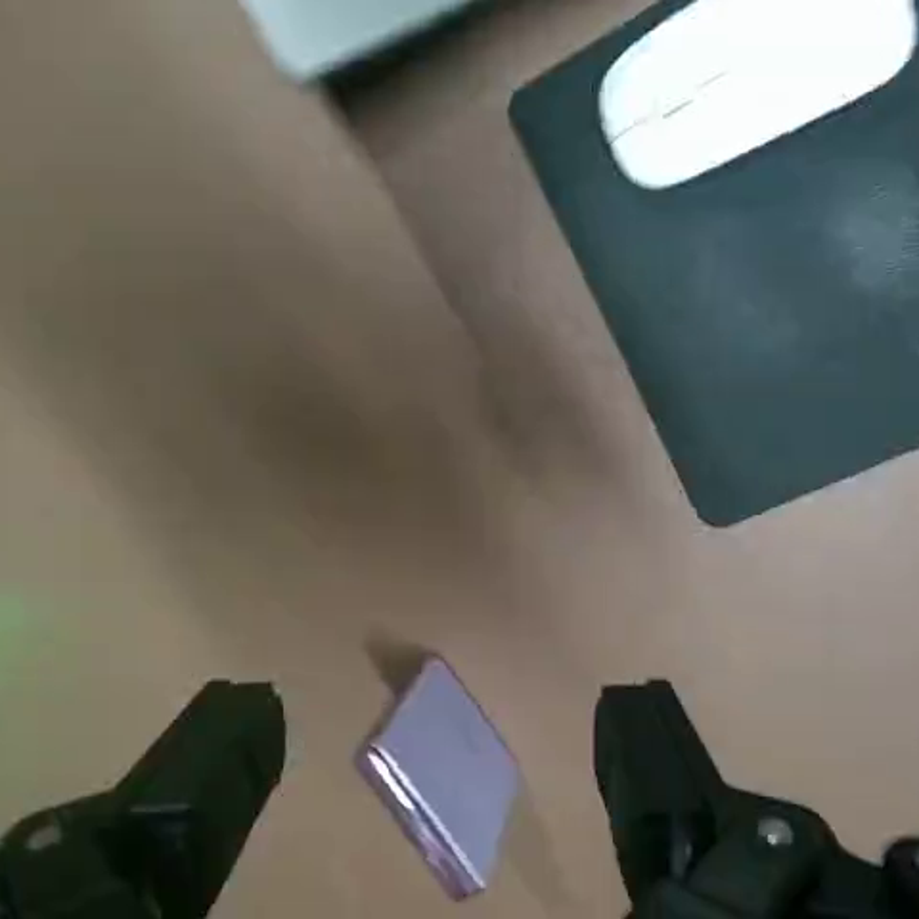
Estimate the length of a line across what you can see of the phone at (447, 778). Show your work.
True size ≈ 7.8 cm
Edges: (392, 700), (498, 848)
Size in the image = √((498 − 392)² + (848 − 700)²) = 182 px
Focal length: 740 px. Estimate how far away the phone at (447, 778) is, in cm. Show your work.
Distance = focal length × true size ÷ size in the image = 740 × 7.8 ÷ 182 = 31.7 cm
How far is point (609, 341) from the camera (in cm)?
32.2
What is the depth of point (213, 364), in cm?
36.4
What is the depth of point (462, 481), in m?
0.349
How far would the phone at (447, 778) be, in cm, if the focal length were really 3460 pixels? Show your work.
Distance = focal length × true size ÷ size in the image = 3460 × 7.8 ÷ 182 = 148.3 cm
